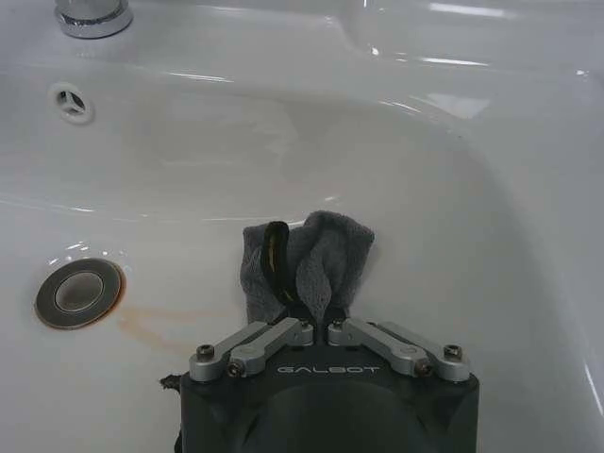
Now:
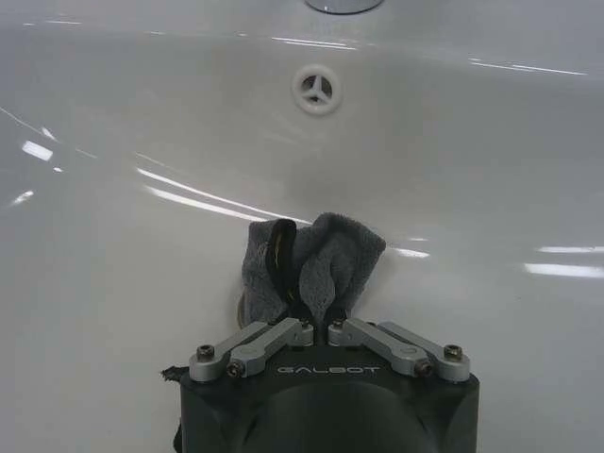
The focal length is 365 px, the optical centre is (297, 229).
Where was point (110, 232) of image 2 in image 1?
out of view
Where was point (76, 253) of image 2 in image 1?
out of view
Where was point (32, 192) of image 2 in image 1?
out of view
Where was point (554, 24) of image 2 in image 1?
[250, 41]
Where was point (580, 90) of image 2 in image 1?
[253, 91]
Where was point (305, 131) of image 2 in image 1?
[73, 137]
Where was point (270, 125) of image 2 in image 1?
[44, 135]
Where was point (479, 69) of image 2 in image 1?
[183, 80]
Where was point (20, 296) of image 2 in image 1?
out of view
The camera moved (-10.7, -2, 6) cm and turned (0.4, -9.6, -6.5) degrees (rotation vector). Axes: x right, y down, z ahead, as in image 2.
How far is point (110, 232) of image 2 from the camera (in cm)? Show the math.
Match in image 1: out of view, so can't triangulate
Depth ~ 26.1 cm
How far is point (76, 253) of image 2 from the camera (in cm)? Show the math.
Match in image 1: out of view, so can't triangulate
Depth ~ 26.0 cm
